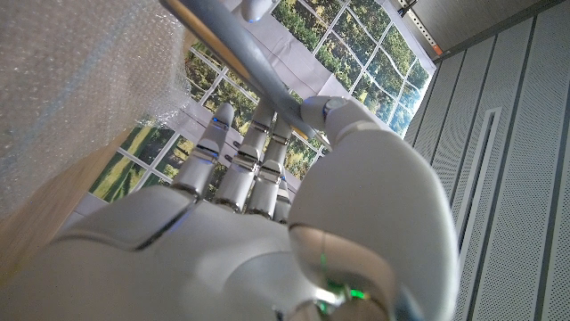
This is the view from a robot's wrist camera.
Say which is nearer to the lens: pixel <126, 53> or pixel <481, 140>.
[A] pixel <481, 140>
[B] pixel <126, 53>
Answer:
[B]
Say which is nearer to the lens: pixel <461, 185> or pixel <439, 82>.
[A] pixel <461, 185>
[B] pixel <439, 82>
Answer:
[A]
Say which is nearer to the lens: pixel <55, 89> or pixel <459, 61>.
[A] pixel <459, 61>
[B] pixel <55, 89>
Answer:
[B]
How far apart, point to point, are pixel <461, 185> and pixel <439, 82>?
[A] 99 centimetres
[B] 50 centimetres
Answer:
[A]
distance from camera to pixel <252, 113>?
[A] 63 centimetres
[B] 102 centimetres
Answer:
[A]
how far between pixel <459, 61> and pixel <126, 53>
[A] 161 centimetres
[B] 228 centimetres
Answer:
[B]
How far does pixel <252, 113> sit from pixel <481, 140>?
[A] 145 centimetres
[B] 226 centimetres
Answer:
[A]
